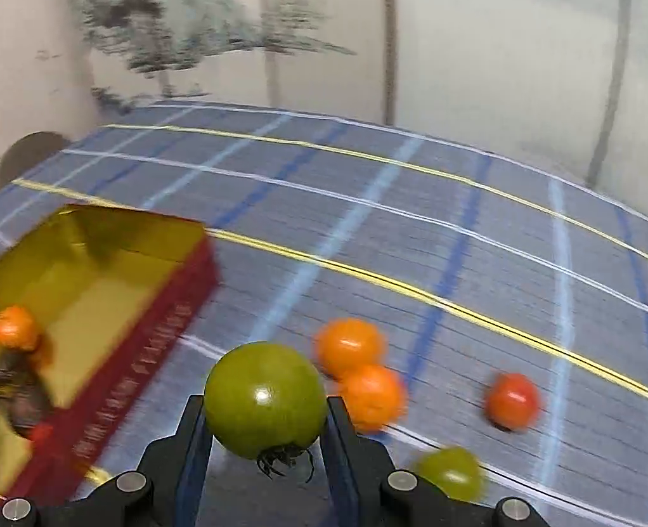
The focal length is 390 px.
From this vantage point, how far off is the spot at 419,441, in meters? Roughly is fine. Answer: 0.20
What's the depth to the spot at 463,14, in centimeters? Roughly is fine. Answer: 66
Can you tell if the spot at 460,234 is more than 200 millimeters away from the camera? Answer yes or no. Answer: yes
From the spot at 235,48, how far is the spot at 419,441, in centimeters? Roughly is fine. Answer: 128
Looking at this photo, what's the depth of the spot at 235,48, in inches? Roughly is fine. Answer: 45
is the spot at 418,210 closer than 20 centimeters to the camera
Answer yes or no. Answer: no
